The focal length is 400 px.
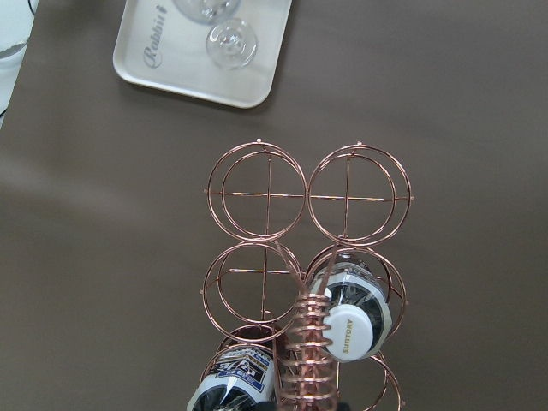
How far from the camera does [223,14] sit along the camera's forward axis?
54.3cm

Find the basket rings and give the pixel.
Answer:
(262, 198)

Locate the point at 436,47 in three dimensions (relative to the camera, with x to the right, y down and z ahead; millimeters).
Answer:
(214, -212, 525)

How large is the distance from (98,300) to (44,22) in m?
0.402

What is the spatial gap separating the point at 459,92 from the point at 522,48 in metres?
0.100

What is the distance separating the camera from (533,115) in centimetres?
51.2

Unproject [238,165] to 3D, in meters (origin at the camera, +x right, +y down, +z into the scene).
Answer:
(-0.048, -0.056, 0.530)

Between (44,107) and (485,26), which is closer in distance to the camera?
(485,26)

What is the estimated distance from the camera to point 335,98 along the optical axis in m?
0.536

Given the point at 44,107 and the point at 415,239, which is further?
the point at 44,107

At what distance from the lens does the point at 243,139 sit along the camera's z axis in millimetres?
541

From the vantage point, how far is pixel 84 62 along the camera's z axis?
56.7cm

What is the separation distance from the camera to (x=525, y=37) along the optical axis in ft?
1.696

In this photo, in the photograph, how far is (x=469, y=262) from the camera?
20.14 inches

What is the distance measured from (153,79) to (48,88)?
0.158 m

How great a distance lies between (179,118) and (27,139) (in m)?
0.222

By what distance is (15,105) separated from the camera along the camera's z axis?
56.6 cm
